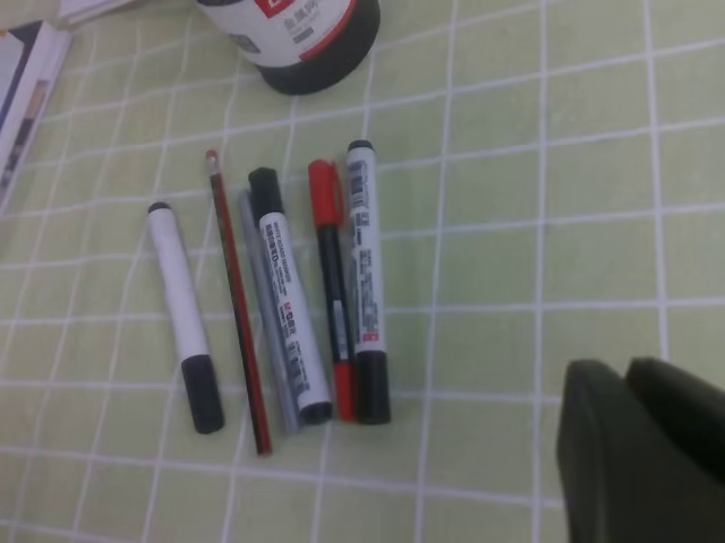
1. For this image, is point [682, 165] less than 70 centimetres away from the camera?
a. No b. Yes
b.
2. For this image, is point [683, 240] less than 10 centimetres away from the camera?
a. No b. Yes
a.
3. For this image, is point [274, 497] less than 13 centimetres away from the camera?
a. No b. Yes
a.
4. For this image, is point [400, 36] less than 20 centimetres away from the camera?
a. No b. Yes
a.
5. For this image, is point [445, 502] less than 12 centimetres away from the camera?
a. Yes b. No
b.
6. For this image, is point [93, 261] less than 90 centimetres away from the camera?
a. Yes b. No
a.
